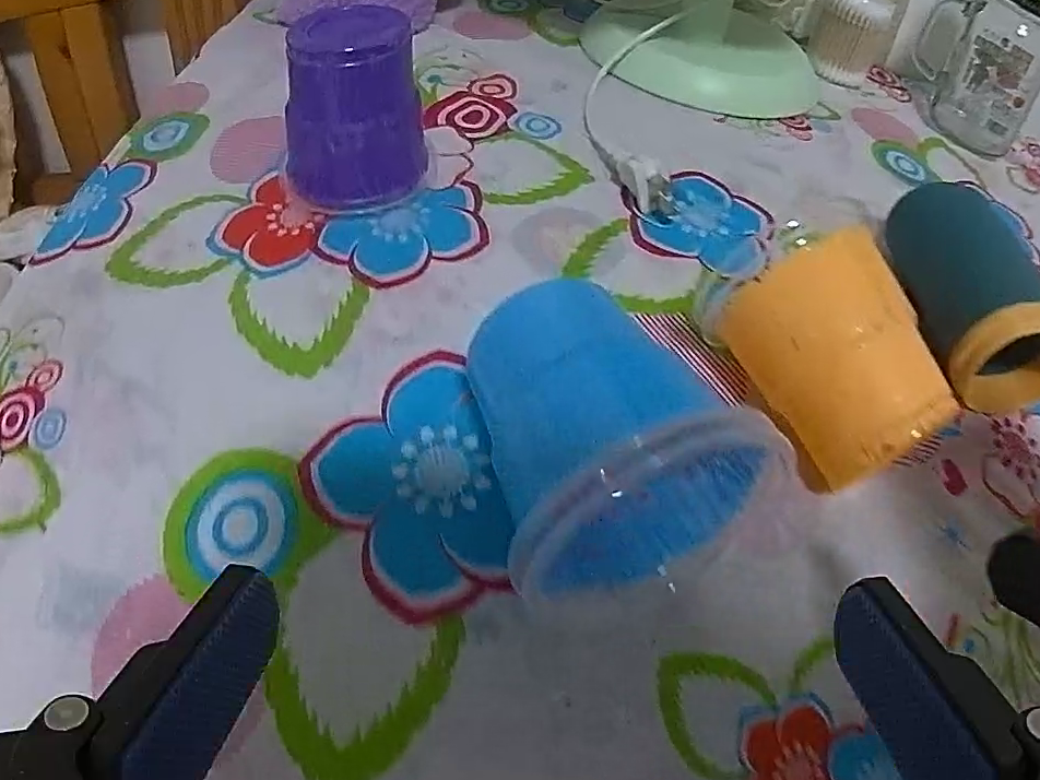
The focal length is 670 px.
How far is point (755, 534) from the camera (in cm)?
20.8
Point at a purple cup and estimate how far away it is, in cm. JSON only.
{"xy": [353, 117], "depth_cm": 24.9}
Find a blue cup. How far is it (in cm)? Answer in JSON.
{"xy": [626, 472], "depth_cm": 13.6}
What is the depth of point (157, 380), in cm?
21.7
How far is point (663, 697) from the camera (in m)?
0.172
